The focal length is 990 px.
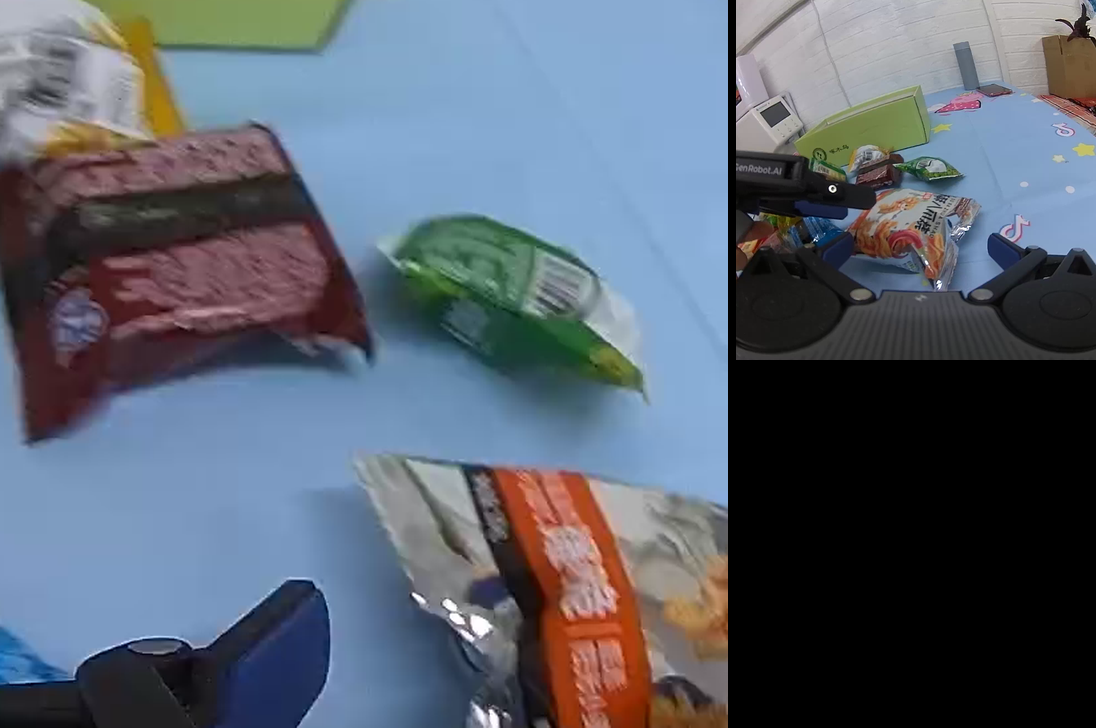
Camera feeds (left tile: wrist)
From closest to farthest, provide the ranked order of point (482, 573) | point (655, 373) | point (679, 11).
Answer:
point (482, 573) → point (655, 373) → point (679, 11)

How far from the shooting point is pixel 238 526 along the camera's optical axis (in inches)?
8.04

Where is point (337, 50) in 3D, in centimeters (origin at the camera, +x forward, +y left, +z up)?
(32.4, 1.1, 10.5)

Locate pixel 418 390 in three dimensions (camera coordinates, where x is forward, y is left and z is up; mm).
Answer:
(244, -13, -6)

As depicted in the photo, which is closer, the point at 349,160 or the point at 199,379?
the point at 199,379

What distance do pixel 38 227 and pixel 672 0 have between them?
36.9cm

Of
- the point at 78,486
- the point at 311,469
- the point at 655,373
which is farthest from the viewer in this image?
the point at 655,373

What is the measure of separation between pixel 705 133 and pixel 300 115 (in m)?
0.181

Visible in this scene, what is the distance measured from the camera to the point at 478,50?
358 millimetres

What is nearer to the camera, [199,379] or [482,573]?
[482,573]

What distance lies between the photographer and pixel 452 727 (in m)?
0.191

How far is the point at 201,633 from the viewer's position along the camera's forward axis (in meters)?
0.187

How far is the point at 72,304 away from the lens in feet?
0.664

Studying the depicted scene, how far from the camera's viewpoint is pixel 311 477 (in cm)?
21.9

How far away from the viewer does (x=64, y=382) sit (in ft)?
0.657

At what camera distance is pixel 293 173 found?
234 millimetres

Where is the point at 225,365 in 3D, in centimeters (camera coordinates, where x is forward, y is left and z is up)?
(22.9, 3.2, 0.0)

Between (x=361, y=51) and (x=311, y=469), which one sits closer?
(x=311, y=469)

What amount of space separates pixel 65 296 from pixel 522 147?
0.584 ft

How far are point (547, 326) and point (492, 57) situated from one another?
6.38 inches

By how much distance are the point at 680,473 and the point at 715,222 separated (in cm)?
12.6

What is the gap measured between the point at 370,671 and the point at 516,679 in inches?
2.04

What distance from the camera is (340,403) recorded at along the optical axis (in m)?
0.234
